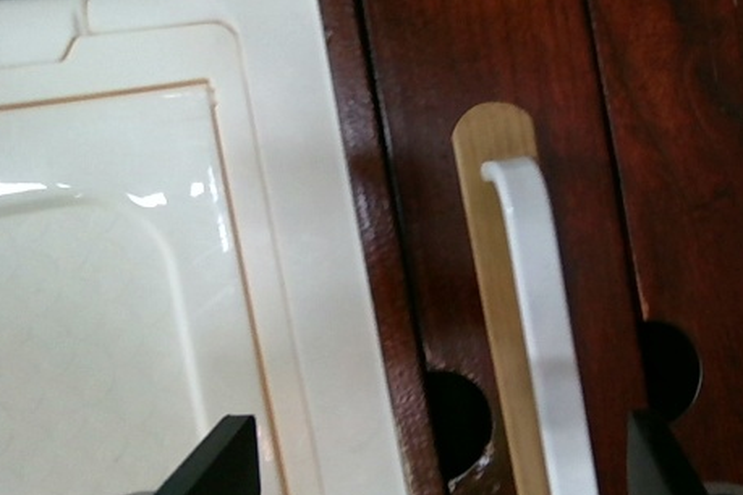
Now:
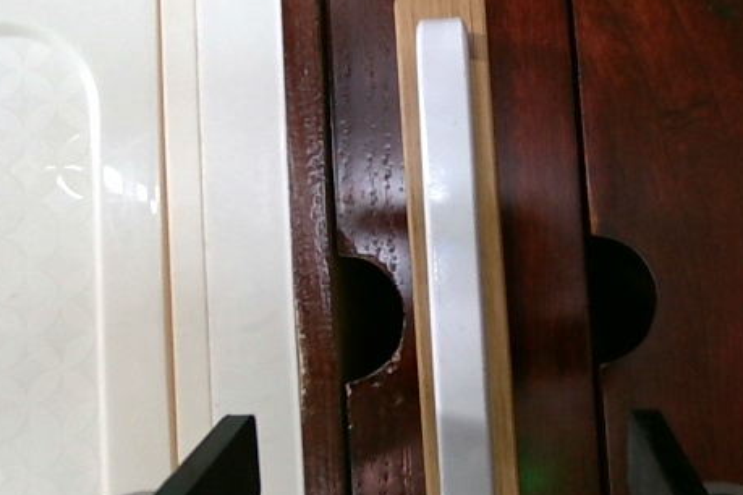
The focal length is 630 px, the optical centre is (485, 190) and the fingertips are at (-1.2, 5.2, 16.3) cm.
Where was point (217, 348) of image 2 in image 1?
[328, 472]
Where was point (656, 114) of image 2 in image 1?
[687, 208]
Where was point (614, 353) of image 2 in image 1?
[670, 416]
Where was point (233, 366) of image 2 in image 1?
[345, 483]
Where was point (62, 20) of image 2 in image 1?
[122, 184]
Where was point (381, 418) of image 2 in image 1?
out of view
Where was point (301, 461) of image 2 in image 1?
out of view
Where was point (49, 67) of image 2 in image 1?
[115, 232]
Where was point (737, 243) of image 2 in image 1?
out of view
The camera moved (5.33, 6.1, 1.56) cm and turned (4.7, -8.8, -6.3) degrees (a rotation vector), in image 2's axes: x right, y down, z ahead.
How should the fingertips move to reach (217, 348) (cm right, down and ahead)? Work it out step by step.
Same point in image 1: (328, 472)
Lens distortion: small
Corrected for the turn = (328, 472) rotated by (-4.7, 8.8, 6.3) degrees = (391, 513)
Disparity in x = 391 − 217 = 174 px
Pixels from centre = 391 − 485 = -94 px
Depth = (focal length × move right − pixels from centre × move ahead) ÷ disparity = (630 × 5.33 − (-94) × 1.56) ÷ 174 = (3357.9 − (-146.64)) ÷ 174 = 3504.54 ÷ 174 = 20.1 cm
Right of the camera = (x − centre x) × depth ÷ focal length = (217 − 485) × 20.1 ÷ 630 = -8.6 cm
Down from the camera = (y − centre y) × depth ÷ focal length = (348 − 190) × 20.1 ÷ 630 = 5.0 cm
Offset = (right, down, depth) − fingertips = (-8.6, 5.0, 20.1) − (-1.2, 5.2, 16.3) = (-7.4, -0.2, 3.8) cm
If I closed now, would that point be between the fingertips? no
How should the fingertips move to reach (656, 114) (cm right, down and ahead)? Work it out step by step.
Same point in image 1: (687, 208)
Lens distortion: small
Corrected for the turn = (687, 208) rotated by (-4.7, 8.8, 6.3) degrees = (796, 292)
Disparity in y = 292 − 114 = 178 px
Pixels from centre = 292 − 190 = 102 px
Depth = (focal length × move down − pixels from centre × move ahead) ÷ disparity = (630 × 6.1 − 102 × 1.56) ÷ 178 = (3843 − 159.12) ÷ 178 = 3683.88 ÷ 178 = 20.7 cm
Right of the camera = (x − centre x) × depth ÷ focal length = (656 − 485) × 20.7 ÷ 630 = 5.6 cm
Down from the camera = (y − centre y) × depth ÷ focal length = (114 − 190) × 20.7 ÷ 630 = -2.5 cm
Offset = (right, down, depth) − fingertips = (5.6, -2.5, 20.7) − (-1.2, 5.2, 16.3) = (6.8, -7.7, 4.4) cm
If I closed now, would that point be between the fingertips? no
